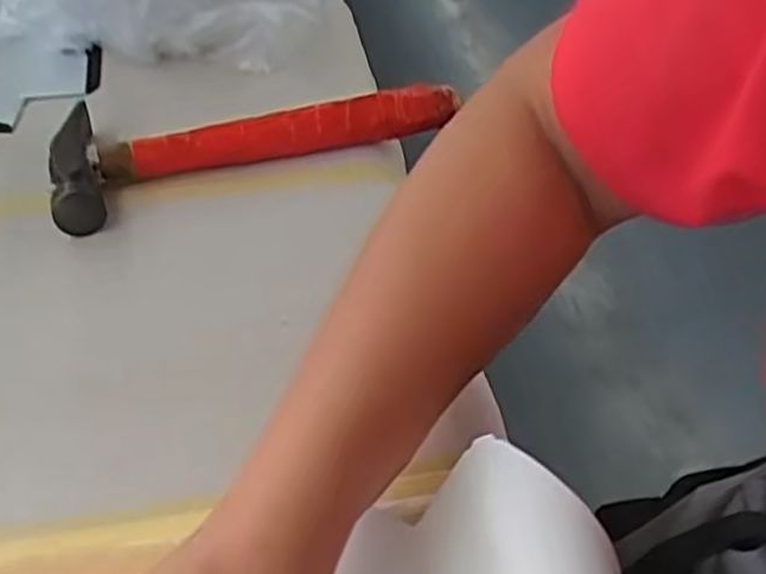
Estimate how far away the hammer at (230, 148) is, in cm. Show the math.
Edges: (51, 207), (450, 87)
Physical span across the view ≈ 25.0 cm
Span in the image = sqrt((450 - 51)^2 + (207 - 87)^2) = 417 px
Focal length ≈ 840 px
Depth = focal length * physical span / span in the image = 840 * 25.0 / 417 = 50.4 cm
